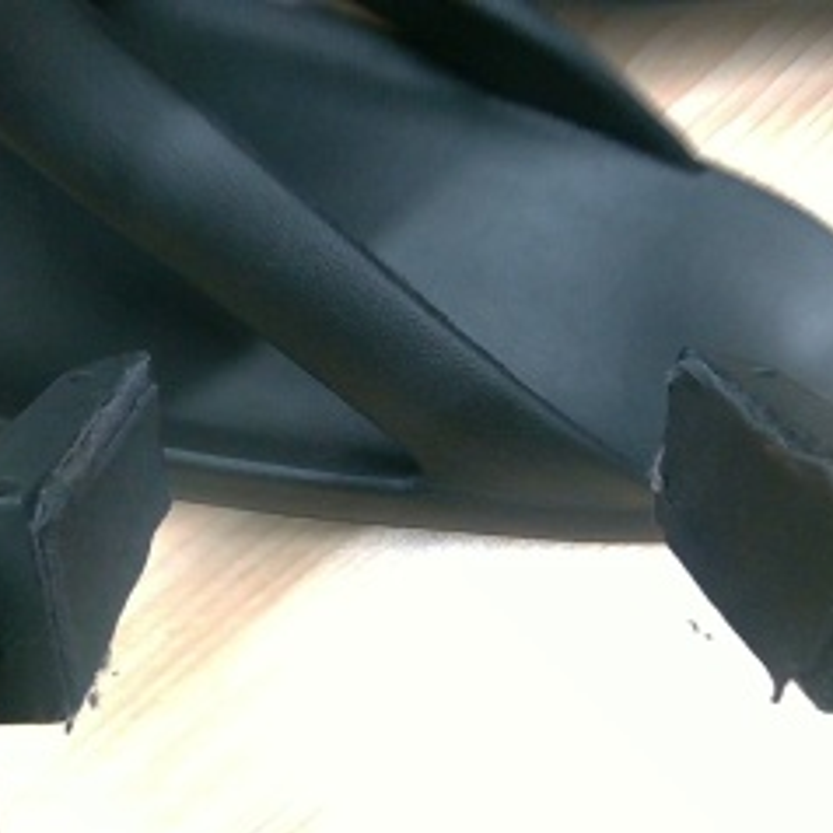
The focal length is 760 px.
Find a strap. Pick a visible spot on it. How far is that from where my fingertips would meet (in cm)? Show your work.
Where the fingertips would meet: pixel (433, 463), depth ≈ 11.2 cm
Strap: pixel (71, 103), depth ≈ 9.8 cm
Forward = object depth − fingertip depth = 9.8 − 11.2 = -1.4 cm
Right of the fingertips ≈ -4.8 cm
Down from the fingertips ≈ -4.8 cm
Total distance = √(forward² + right² + down²) = √((-1.4)² + (-4.8)² + (-4.8)²) = 6.9 cm
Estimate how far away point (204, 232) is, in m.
0.104
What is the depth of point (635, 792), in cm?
17.5
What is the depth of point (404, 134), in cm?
19.6
